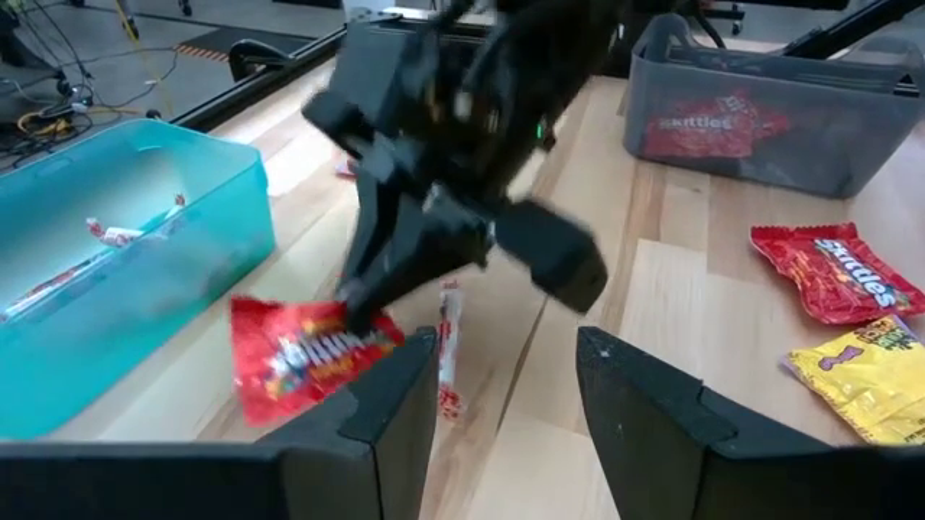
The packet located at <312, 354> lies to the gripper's left.
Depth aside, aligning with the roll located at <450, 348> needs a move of 0.8 inches to the left and 2.9 inches down.
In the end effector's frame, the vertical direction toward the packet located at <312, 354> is down.
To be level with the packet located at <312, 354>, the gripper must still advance 3.6 inches.
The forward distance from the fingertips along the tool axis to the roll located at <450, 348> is 5.0 inches.
